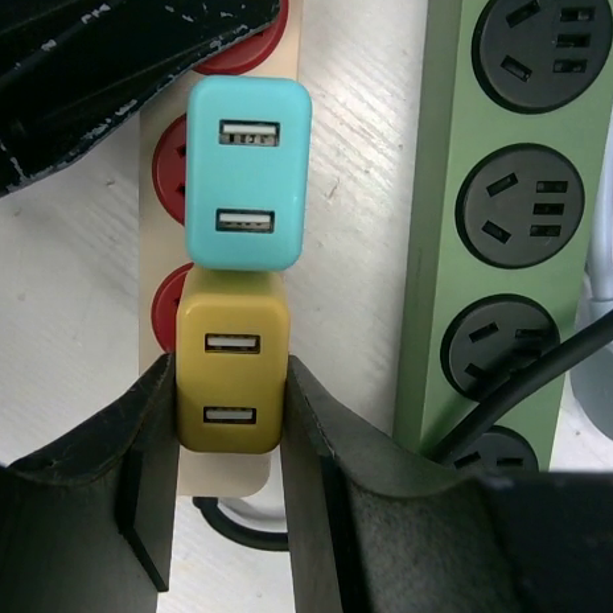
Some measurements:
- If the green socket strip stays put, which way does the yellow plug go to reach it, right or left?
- Right
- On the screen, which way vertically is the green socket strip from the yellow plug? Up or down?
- Up
